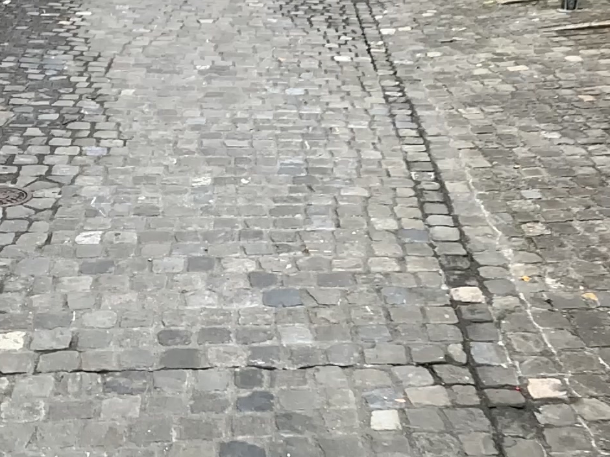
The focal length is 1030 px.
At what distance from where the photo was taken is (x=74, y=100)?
445 centimetres

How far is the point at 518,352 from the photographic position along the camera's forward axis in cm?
263

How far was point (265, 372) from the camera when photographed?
251 cm

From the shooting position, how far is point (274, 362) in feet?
8.37

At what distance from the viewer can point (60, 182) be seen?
3579 millimetres

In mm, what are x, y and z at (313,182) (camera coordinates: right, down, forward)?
(30, -164, 3663)

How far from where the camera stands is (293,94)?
4658 millimetres

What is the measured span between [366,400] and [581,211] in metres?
1.44

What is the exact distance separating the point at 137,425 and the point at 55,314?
0.57 m

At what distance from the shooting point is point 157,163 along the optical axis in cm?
379

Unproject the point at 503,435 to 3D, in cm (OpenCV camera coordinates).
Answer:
(44, 46, 230)

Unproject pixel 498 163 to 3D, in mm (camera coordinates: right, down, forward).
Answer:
(733, -249, 3932)

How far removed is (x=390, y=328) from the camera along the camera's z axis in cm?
273

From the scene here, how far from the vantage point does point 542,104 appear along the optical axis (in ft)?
15.3
